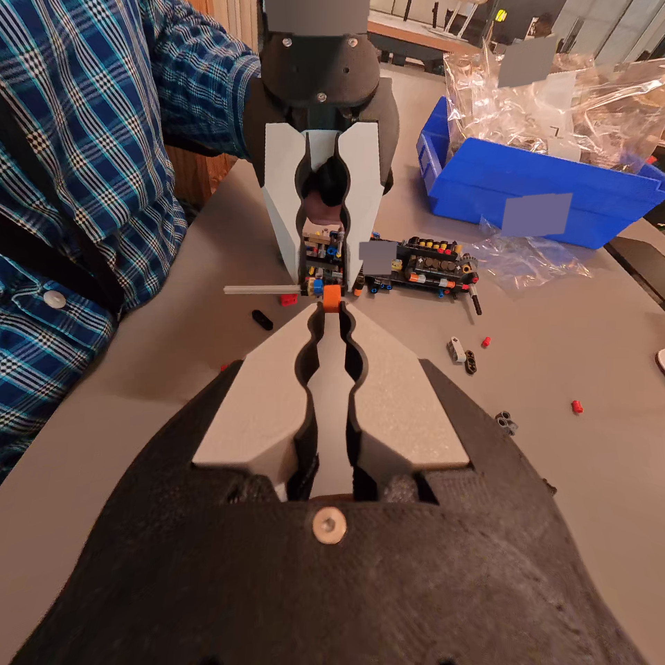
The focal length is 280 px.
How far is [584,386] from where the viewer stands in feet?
0.822

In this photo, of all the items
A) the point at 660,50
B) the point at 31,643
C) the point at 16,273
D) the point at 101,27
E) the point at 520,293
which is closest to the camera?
the point at 31,643

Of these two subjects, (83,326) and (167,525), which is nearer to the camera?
(167,525)

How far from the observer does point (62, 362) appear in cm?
16.2

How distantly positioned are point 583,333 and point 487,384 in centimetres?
15.6

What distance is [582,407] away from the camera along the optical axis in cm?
23.4

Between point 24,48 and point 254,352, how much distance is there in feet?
0.602

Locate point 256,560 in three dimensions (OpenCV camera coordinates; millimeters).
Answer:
(-12, 37, 45)

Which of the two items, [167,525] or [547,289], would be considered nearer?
[167,525]

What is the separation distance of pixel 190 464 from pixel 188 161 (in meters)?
0.701

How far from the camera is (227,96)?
26.5cm

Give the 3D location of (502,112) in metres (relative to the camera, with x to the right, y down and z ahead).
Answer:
(0.230, -0.298, 0.378)

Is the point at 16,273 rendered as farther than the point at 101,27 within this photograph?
No

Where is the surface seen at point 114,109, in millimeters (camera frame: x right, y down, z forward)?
(-144, -147, 184)

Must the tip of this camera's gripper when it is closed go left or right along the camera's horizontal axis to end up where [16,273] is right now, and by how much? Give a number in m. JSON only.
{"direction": "left", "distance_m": 0.157}

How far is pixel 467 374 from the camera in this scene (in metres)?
0.238

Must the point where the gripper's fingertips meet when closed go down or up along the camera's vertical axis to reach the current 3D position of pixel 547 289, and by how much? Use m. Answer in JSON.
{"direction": "up", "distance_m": 0.038}

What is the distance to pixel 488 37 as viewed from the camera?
1.503m

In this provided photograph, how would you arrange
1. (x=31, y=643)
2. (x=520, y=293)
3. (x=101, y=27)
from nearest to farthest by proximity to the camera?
(x=31, y=643) < (x=101, y=27) < (x=520, y=293)

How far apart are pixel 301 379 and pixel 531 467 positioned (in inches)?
2.49

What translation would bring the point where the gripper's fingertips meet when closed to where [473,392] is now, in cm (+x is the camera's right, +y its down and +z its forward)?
(11.5, 6.4, 7.5)

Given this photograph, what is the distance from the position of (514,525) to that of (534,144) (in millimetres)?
456

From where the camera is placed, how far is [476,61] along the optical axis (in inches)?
15.65

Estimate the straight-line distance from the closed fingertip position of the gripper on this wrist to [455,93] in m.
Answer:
0.435

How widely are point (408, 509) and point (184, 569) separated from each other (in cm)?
3.8

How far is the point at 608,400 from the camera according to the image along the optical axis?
24.5 cm

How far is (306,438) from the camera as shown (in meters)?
0.071
